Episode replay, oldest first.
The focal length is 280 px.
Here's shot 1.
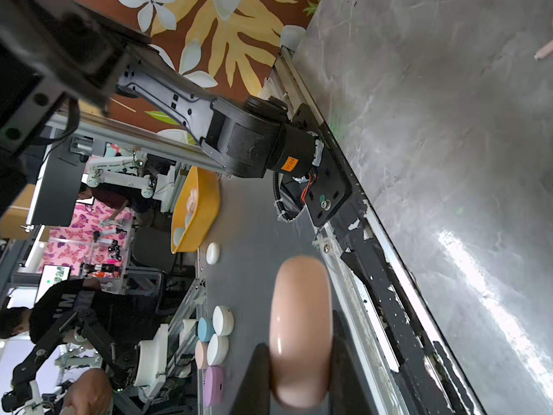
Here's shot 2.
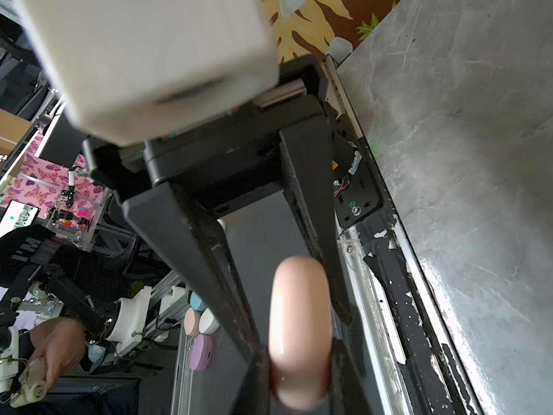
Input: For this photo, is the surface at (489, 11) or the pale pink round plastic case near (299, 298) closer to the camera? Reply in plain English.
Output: Of the pale pink round plastic case near (299, 298) and the surface at (489, 11), the one nearer the lens is the pale pink round plastic case near (299, 298).
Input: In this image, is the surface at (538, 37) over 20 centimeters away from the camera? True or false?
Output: true
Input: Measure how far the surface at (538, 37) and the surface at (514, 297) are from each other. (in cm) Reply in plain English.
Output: The straight-line distance between the surface at (538, 37) and the surface at (514, 297) is 26.5 centimeters.
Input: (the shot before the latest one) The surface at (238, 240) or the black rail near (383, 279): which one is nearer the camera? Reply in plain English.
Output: Weighing the surface at (238, 240) against the black rail near (383, 279) for camera distance, the nearer is the black rail near (383, 279).
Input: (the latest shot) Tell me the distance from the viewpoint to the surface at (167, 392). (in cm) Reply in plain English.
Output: The surface at (167, 392) lies at roughly 77.1 centimeters from the camera.
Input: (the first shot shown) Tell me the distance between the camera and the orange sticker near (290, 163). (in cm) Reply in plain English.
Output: The orange sticker near (290, 163) appears at a camera distance of 36.8 centimeters.
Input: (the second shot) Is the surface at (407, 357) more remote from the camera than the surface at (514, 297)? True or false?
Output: true
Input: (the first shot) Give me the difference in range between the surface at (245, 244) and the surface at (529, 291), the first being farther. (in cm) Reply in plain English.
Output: The front-to-back separation from the surface at (529, 291) back to the surface at (245, 244) is 39.4 centimeters.
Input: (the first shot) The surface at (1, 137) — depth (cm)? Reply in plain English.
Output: The distance between the camera and the surface at (1, 137) comes out to 13.8 centimeters.
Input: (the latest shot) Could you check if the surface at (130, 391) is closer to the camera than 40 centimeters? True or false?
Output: false
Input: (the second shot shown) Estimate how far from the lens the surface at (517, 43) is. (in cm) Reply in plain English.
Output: Measured from the camera, the surface at (517, 43) is 30.1 centimeters away.
